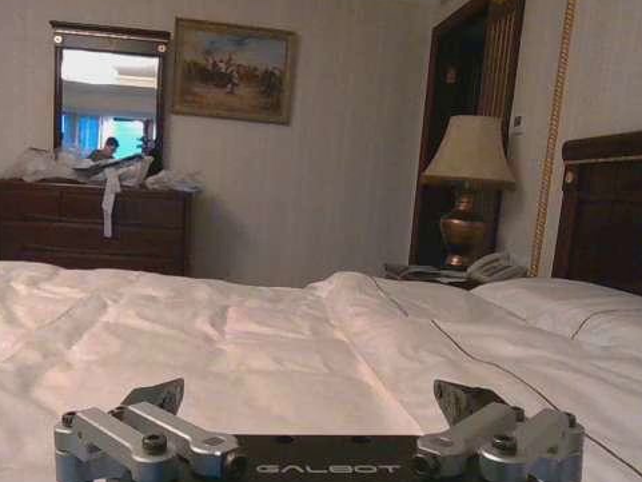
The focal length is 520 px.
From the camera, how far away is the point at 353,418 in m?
0.731

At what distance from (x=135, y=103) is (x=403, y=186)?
1969 mm

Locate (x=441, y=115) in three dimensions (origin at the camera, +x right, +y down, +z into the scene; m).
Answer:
(0.834, -0.875, 3.768)

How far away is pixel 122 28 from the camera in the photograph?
3.384m

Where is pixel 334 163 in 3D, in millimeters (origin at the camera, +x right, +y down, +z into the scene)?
(90, -552, 3803)

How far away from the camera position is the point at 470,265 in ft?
8.525

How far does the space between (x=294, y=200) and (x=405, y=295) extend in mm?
2358

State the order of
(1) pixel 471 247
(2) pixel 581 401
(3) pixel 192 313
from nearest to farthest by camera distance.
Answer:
(2) pixel 581 401 → (3) pixel 192 313 → (1) pixel 471 247

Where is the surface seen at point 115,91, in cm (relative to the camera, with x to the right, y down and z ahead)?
(-136.6, -99.4, 343.0)

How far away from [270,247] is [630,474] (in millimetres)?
3323

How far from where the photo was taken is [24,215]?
297.5 centimetres

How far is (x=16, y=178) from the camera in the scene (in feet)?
9.876

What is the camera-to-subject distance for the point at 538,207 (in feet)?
7.867

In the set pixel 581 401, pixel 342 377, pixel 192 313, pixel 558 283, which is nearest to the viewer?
pixel 581 401

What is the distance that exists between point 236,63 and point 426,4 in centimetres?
140.3

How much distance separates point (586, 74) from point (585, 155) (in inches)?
15.10

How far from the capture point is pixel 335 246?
386.9 cm

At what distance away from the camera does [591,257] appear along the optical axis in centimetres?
197.2

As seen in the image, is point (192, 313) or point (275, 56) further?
point (275, 56)

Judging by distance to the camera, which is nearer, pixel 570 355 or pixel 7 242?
pixel 570 355

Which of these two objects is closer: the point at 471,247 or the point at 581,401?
the point at 581,401

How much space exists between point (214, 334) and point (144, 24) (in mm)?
3000

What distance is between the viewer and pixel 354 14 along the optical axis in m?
3.719
